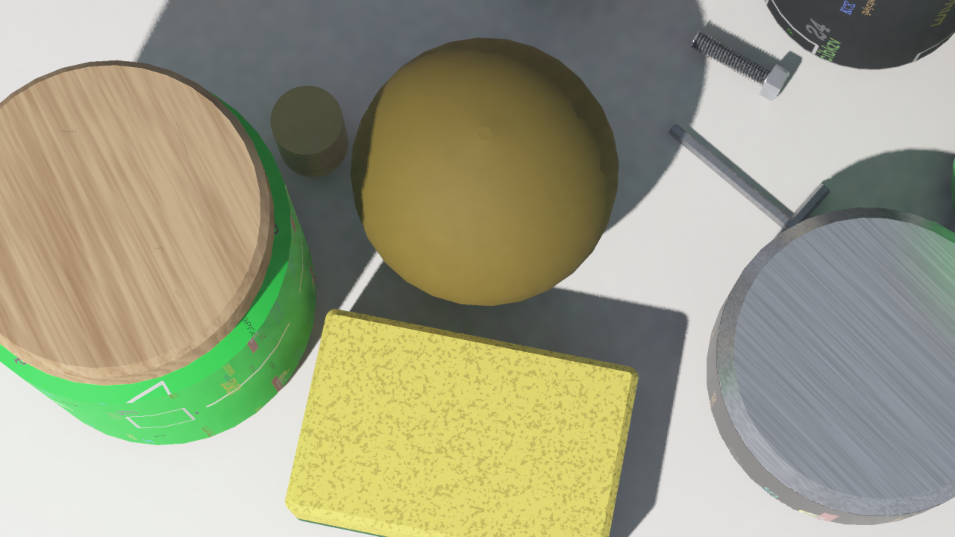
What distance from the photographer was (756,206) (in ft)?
1.86

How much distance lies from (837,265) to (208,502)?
0.615ft

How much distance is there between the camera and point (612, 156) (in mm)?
521

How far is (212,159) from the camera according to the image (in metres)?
0.47

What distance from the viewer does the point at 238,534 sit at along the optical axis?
0.55 m

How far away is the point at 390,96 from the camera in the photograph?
1.690 ft

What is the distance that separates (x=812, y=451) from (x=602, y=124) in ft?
0.34

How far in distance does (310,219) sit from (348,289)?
0.02 metres

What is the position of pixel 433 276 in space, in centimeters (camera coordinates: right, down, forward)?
(-1.2, 0.2, 51.4)

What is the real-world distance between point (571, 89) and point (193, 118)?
0.342 feet

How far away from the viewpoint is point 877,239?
0.53 metres

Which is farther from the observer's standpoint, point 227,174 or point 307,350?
point 307,350

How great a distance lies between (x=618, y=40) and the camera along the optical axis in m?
0.58

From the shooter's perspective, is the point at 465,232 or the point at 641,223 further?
the point at 641,223

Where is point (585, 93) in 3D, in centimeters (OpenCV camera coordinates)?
(2.9, -4.7, 52.0)

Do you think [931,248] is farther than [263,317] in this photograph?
Yes

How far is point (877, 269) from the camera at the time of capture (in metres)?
0.53
